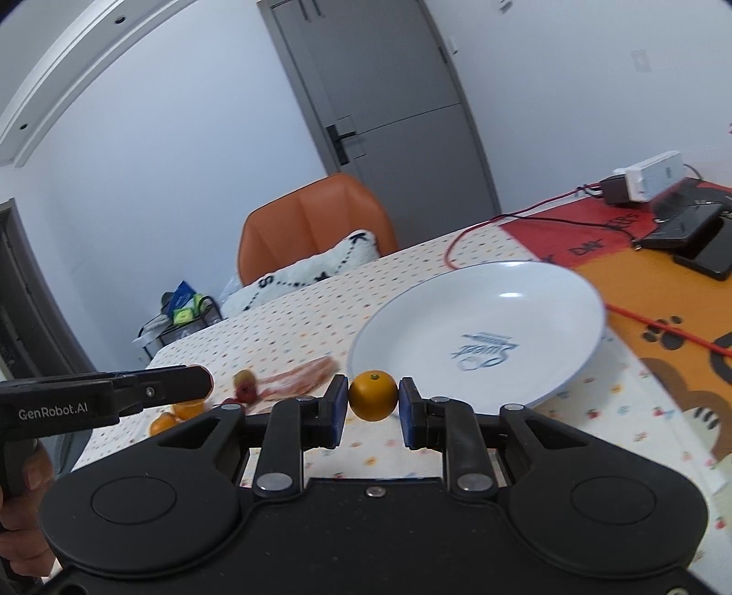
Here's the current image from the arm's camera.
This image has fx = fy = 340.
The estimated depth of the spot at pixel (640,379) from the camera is 17.5 cm.
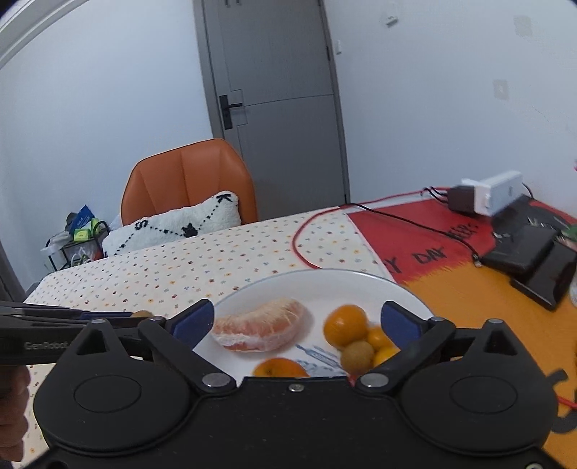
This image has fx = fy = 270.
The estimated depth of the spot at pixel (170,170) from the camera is 85.6 cm.
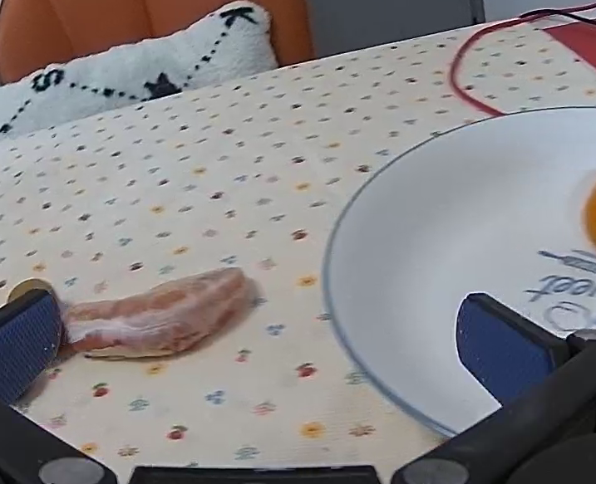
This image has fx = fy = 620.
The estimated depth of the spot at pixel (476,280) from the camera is 25.7 cm.
